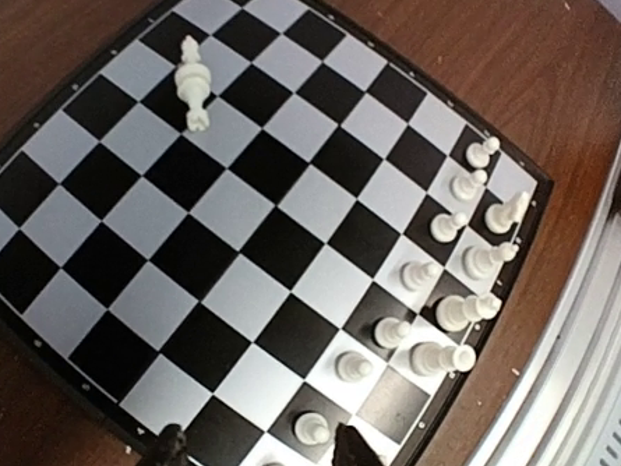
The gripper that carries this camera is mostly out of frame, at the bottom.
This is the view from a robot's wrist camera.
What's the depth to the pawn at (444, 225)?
0.246 meters
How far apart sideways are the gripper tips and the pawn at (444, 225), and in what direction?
Right 0.101 meters
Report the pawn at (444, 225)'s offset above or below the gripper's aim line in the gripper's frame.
Down 0.026 meters
